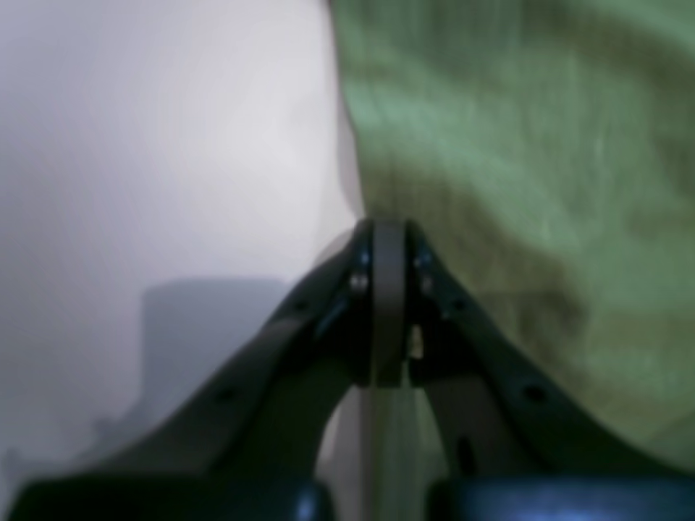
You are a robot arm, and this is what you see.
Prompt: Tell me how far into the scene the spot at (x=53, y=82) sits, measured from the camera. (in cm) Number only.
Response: 12.4

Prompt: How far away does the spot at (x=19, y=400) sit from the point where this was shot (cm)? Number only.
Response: 13.2

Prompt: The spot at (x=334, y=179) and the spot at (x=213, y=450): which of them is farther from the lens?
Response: spot at (x=334, y=179)

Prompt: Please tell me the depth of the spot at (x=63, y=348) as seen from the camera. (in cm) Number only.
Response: 12.9

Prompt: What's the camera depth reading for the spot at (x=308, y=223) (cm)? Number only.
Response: 11.7

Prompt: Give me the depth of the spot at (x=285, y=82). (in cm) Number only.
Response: 11.6

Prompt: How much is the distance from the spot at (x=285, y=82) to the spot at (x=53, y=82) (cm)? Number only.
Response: 6.9

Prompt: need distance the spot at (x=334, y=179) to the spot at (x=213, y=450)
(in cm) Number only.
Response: 8.0

